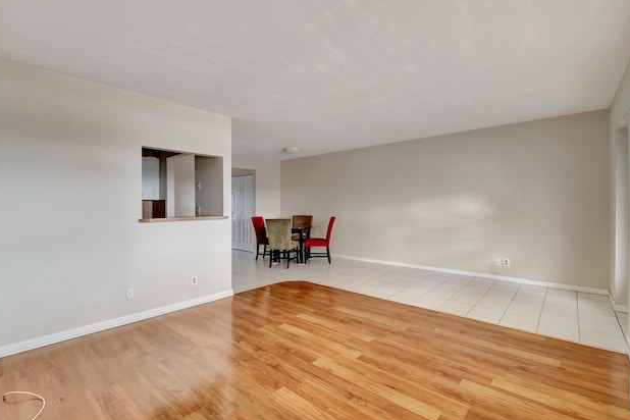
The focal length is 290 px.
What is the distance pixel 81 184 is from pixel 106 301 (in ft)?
3.83

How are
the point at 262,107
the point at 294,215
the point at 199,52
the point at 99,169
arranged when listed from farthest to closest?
the point at 294,215
the point at 262,107
the point at 99,169
the point at 199,52

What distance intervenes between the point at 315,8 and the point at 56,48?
1.98 m

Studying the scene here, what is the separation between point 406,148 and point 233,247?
5.20 meters

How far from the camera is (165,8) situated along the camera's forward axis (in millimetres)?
1710

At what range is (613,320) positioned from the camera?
10.0 ft

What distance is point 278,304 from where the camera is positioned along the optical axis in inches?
143

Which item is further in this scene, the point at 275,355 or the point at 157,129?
the point at 157,129

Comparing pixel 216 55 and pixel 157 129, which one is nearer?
pixel 216 55

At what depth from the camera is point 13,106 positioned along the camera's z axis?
237 cm

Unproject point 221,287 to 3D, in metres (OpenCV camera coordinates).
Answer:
(-1.24, 1.03, 3.87)

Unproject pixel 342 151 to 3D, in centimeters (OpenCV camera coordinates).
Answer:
(61, -132, 658)

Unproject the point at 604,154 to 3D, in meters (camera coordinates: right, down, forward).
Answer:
(3.74, -0.72, 3.81)

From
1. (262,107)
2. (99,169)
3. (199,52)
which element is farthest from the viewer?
(262,107)

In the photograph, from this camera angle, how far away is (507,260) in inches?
179

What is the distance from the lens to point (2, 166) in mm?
2331

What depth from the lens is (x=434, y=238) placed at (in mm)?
5265

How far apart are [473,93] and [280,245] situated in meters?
3.92

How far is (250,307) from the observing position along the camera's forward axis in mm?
3518

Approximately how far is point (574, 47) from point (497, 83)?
671 mm

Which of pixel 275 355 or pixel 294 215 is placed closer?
pixel 275 355

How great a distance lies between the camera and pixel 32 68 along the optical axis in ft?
8.03

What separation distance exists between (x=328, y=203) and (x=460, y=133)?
3099 mm
